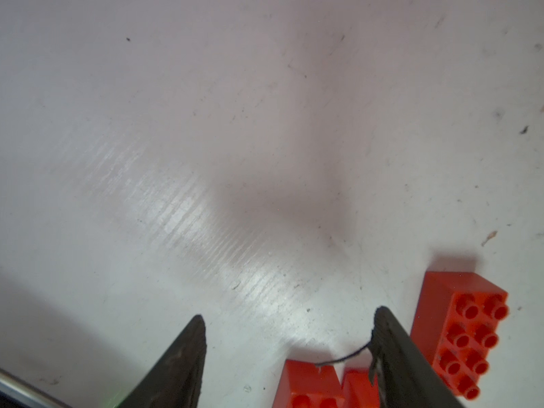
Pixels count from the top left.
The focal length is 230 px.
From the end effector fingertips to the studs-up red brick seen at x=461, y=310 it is 4 inches.
